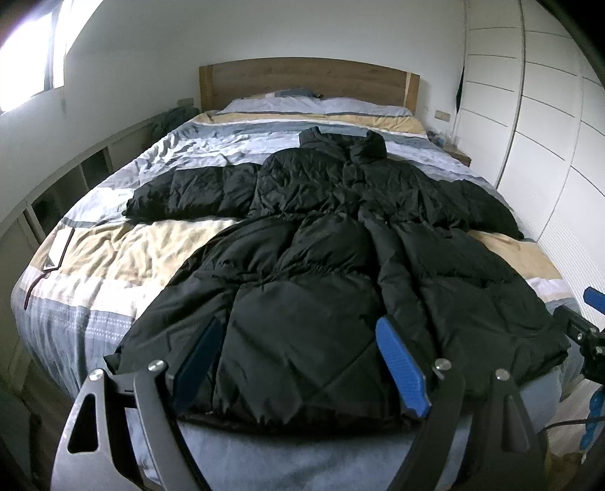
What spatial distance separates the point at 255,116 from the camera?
134.8cm

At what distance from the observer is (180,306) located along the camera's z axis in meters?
0.227

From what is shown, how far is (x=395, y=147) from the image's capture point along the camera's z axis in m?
0.935

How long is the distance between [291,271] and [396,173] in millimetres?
456

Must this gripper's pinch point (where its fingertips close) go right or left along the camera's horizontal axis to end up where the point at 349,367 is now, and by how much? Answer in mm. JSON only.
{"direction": "right", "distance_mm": 44}

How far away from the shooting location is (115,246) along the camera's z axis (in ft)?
1.308

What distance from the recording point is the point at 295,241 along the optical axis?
1.084 feet

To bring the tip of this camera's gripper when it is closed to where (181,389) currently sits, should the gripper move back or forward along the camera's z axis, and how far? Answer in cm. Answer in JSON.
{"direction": "back", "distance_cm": 6.7}

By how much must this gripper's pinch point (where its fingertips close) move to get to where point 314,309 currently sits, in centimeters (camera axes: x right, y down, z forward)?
(1.5, 1.9, 9.8)

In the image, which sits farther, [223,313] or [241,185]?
[241,185]

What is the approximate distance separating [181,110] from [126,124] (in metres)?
0.484

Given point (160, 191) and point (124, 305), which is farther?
point (160, 191)

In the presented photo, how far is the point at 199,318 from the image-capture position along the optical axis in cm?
22.1

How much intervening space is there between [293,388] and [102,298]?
1.193ft

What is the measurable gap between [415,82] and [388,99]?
314mm

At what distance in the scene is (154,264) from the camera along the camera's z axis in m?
0.367

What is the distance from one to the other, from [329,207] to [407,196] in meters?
0.171

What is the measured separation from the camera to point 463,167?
0.875 metres

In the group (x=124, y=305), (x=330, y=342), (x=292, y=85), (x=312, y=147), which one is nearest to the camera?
(x=330, y=342)

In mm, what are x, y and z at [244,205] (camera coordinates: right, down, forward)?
(-113, -103, 458)

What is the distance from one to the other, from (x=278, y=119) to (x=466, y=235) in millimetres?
1323

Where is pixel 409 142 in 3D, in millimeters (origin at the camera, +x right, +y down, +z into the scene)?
(626, -646, 1111)

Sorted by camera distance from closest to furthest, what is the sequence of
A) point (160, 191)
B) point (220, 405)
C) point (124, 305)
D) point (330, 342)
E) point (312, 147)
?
point (220, 405), point (330, 342), point (124, 305), point (160, 191), point (312, 147)

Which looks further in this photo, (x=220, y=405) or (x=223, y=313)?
(x=223, y=313)

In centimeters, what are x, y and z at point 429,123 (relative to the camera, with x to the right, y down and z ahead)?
(120.1, -122.6, 165.5)

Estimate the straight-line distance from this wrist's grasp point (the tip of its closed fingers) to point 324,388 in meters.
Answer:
0.086

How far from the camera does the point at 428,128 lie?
5.550 ft
